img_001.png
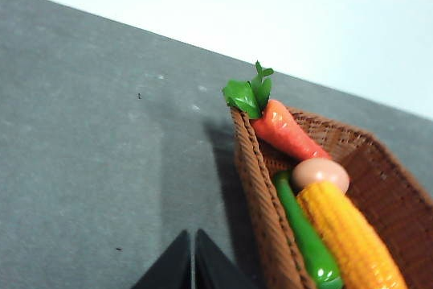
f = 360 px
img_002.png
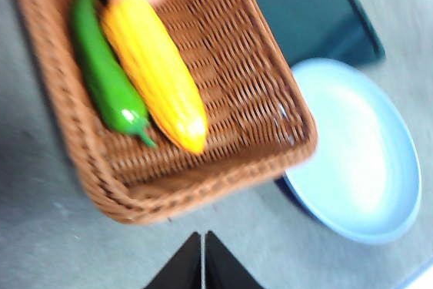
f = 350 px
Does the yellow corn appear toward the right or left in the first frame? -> right
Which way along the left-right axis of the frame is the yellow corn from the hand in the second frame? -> left
